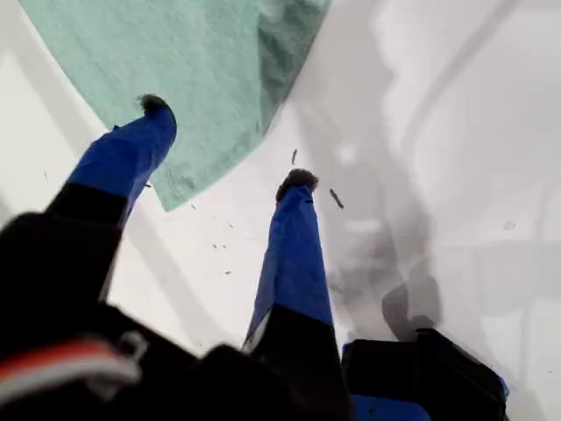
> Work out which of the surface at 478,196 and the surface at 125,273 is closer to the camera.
The surface at 478,196
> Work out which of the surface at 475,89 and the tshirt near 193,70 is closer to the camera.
The surface at 475,89
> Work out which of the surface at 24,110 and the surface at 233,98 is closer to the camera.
The surface at 233,98
